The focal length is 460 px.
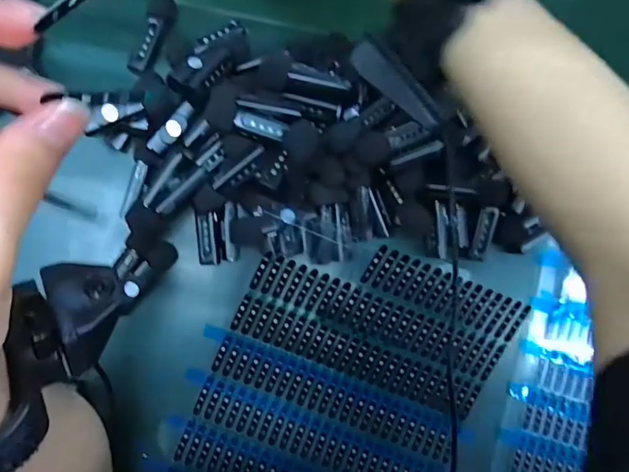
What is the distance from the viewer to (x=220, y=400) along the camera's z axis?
340 millimetres

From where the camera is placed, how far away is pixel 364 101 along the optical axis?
0.337 metres

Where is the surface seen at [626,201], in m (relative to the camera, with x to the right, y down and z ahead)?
(0.129, -0.014, 0.210)

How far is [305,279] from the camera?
1.086 feet

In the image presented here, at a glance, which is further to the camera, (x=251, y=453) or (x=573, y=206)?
(x=251, y=453)

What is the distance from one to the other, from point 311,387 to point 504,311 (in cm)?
15.6

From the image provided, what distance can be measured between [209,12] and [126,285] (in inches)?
8.85

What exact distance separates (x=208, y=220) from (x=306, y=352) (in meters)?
0.125

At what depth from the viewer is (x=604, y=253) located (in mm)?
215

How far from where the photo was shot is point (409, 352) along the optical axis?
361mm

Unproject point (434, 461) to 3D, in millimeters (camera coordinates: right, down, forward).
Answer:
(93, 178, 371)

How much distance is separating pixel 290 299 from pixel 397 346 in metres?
0.093

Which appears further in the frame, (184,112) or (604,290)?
(184,112)

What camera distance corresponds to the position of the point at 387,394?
36.5cm

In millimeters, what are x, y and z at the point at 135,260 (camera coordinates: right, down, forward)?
(-132, 18, 321)

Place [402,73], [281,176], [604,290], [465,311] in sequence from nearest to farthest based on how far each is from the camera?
[604,290], [402,73], [281,176], [465,311]

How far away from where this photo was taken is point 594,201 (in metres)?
0.218

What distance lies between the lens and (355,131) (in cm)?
30.9

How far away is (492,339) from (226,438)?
0.218 metres

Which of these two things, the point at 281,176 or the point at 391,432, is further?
the point at 391,432

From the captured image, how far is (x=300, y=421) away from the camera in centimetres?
35.3

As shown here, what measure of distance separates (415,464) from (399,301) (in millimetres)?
135

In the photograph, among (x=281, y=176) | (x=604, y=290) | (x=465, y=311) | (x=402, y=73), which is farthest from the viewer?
(x=465, y=311)
